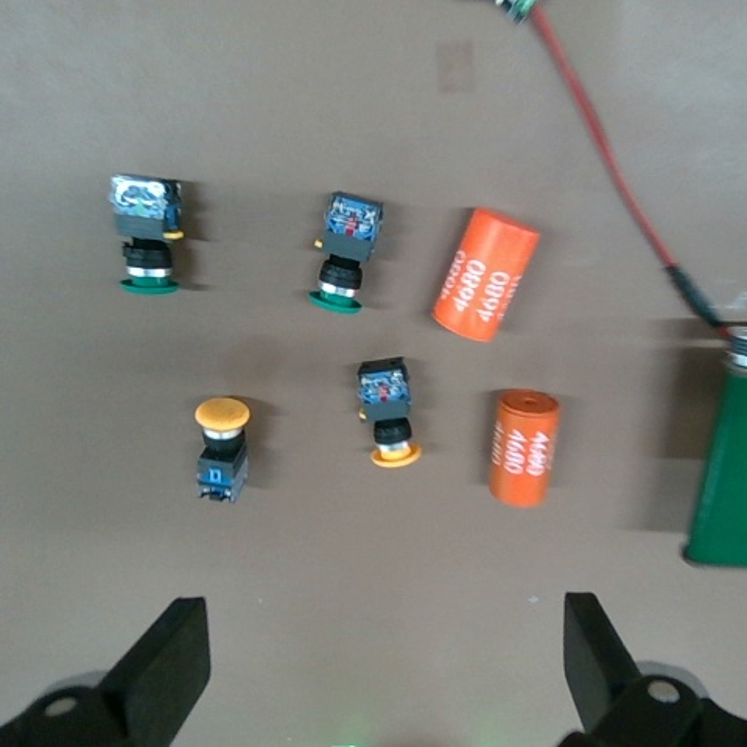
**Which way should the camera pan to push the orange cylinder seen at (497, 248) further from the centre of the view, right or left?
[A] left
[B] right**
A

**A person stands opposite the camera, facing it. Is 'reach right from the yellow-capped button seen at (221, 413)' the right advice for getting the orange cylinder seen at (497, 248)?
[A] yes
[B] no**
B

**To put the yellow-capped button seen at (221, 413) dead centre, is aiming the camera a bit more to the left the correct fix?
[A] yes
[B] no**
A

